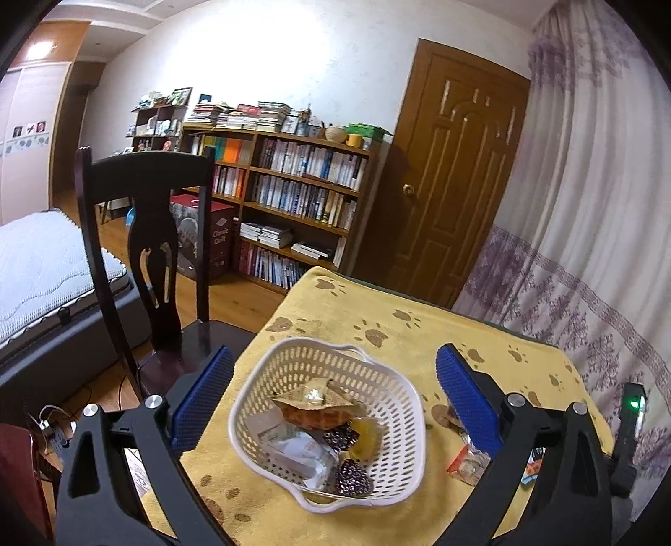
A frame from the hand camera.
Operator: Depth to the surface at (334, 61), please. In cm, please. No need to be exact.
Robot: 141
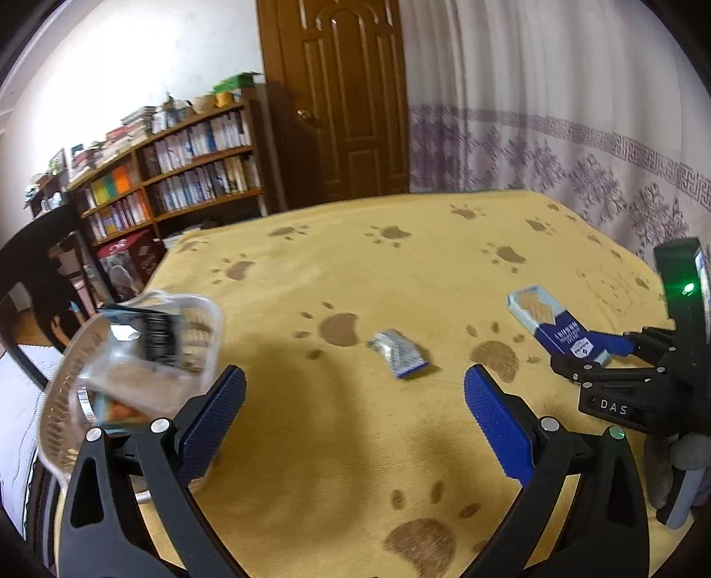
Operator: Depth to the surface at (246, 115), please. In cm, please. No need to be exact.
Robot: 115
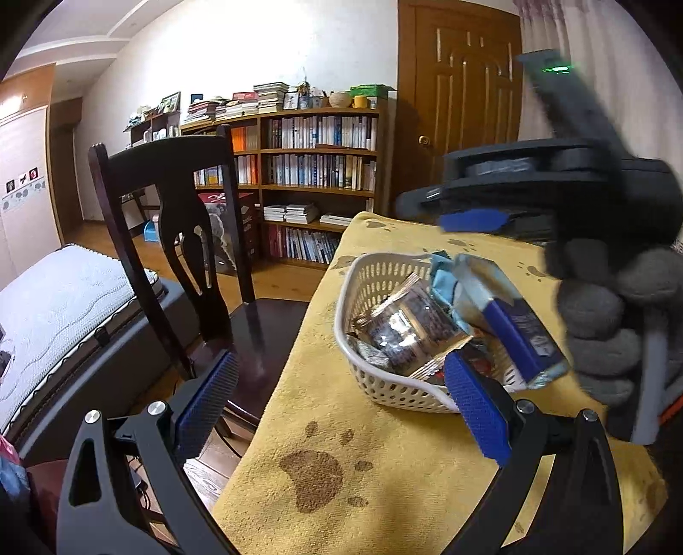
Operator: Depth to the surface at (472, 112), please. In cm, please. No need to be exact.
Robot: 127
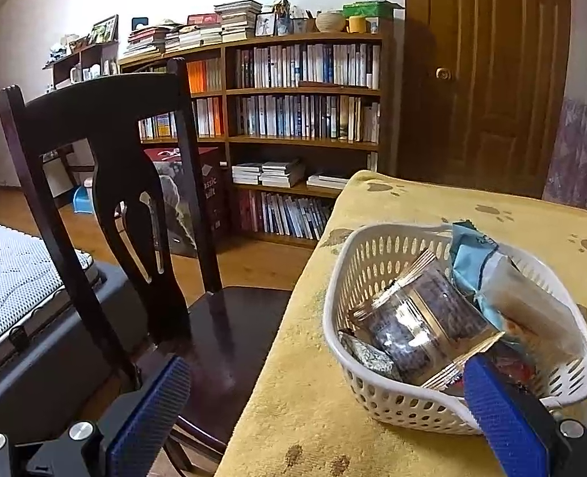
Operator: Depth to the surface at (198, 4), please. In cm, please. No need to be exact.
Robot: 173
